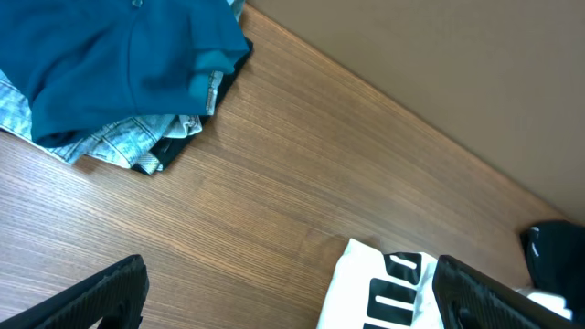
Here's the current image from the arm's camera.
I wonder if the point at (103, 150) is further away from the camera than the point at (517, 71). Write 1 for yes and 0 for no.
0
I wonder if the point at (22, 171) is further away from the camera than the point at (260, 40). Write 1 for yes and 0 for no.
0
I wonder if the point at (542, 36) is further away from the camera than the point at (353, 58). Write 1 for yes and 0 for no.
0
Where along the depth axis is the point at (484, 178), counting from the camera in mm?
610 millimeters
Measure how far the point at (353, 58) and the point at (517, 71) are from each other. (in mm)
234 millimeters
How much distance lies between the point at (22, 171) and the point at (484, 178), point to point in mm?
751 millimeters
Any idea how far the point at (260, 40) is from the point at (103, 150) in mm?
278 millimeters
